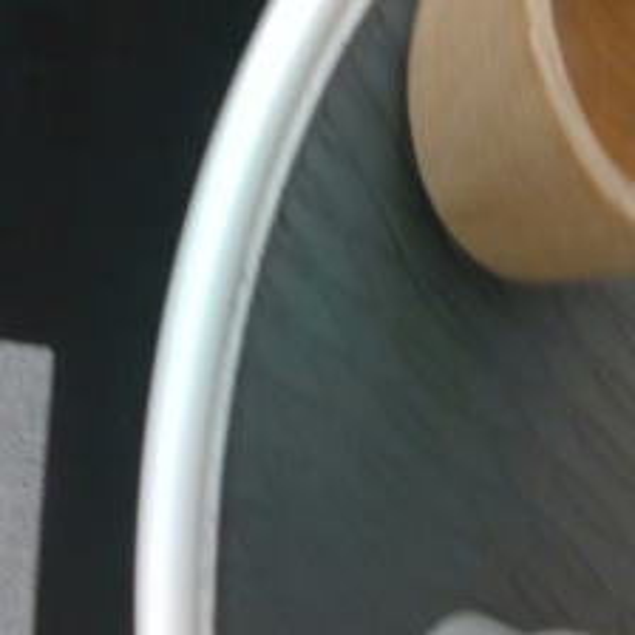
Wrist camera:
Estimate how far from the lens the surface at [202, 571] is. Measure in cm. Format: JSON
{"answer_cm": 15.8}
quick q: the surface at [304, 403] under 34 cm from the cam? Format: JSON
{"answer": true}
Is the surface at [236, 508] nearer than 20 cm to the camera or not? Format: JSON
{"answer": true}
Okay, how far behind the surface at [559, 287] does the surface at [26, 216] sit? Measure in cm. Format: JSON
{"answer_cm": 15.0}
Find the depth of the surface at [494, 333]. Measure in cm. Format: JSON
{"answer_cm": 17.3}
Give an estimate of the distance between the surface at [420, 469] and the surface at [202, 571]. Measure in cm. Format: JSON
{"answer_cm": 5.4}
